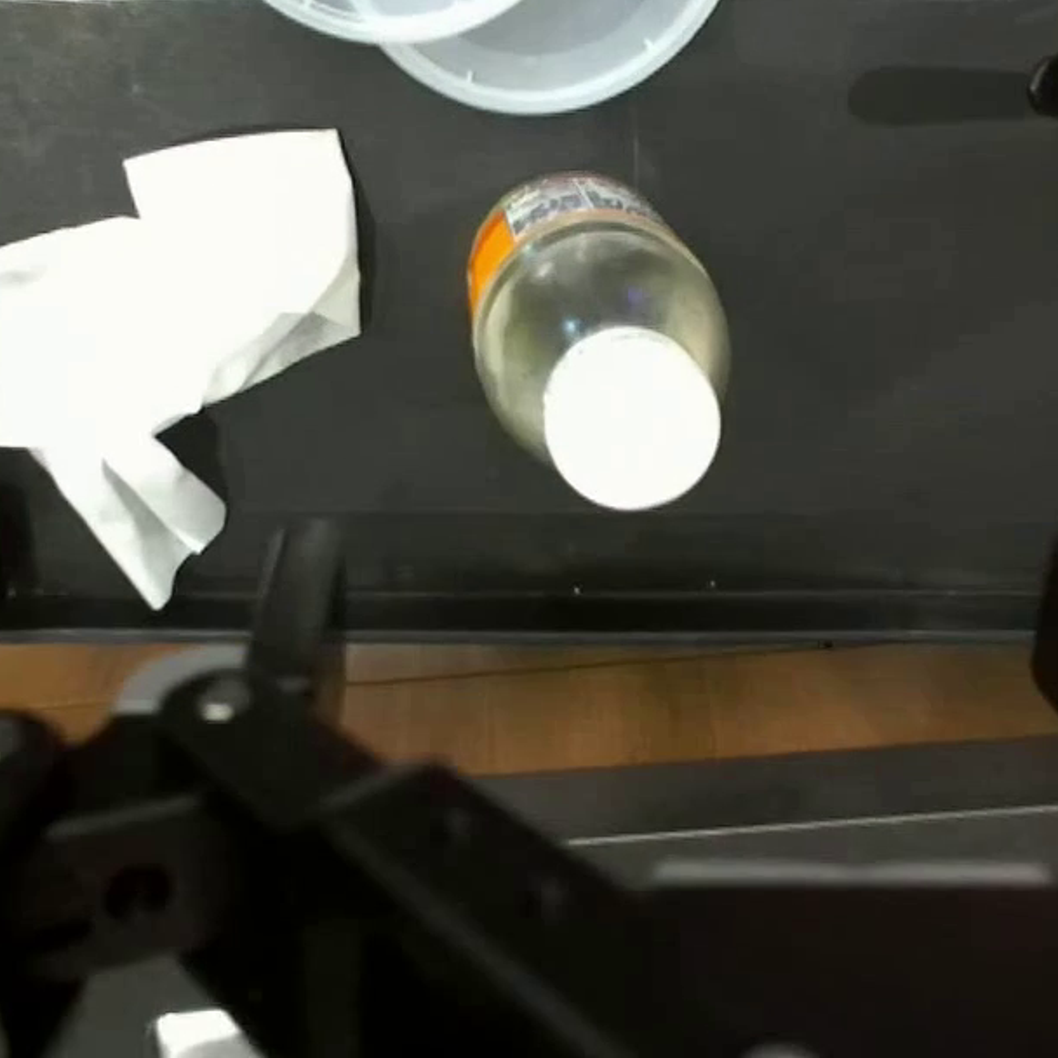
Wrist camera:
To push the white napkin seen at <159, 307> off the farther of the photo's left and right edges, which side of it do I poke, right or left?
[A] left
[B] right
[A]

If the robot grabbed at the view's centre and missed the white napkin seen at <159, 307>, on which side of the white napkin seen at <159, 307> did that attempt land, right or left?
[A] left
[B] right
[B]

